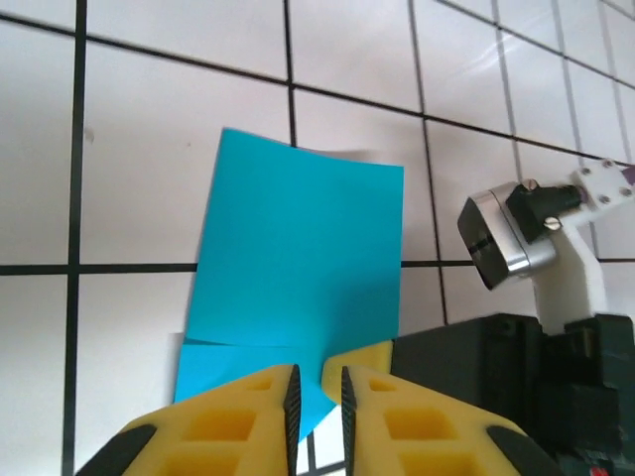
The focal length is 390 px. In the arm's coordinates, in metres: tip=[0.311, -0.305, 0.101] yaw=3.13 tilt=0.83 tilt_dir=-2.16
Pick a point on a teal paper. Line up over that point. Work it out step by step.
Teal paper: pixel (210, 366)
Going straight down, the gripper lands at: (211, 354)
Gap right in the picture ≈ 0.000 m
Gap up in the picture ≈ -0.005 m
Picture right, in the arm's axes = (cos(yaw), sin(yaw)) = (cos(3.13), sin(3.13)) = (-1.000, 0.012)
Picture up, in the arm's axes = (-sin(yaw), cos(yaw)) = (-0.012, -1.000)
Move = gap right × picture right + gap up × picture up = 0.000 × (-1.000, 0.012) + (-0.005) × (-0.012, -1.000) = (0.000, 0.005) m
Target = tip + move = (0.311, -0.305) + (0.000, 0.005) = (0.311, -0.300) m
Distance to move = √(0.000² + 0.005²) = 0.005 m
Lined up before moving (within 0.02 m)? 0.005 < 0.02, so yes
